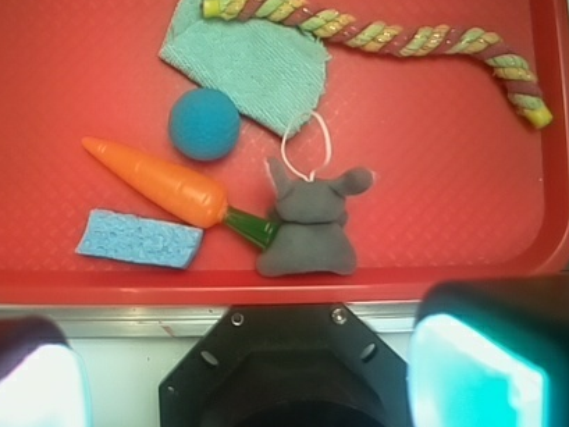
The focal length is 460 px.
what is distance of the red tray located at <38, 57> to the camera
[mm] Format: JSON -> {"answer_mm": 286}
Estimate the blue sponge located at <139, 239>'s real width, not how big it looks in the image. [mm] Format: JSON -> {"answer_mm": 28}
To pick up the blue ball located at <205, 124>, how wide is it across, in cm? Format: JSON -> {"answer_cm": 3.9}
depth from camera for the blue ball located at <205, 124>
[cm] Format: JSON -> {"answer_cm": 25.6}
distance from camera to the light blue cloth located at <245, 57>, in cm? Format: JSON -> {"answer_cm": 28.2}
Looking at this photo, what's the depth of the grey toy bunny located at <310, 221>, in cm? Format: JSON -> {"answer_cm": 25.5}
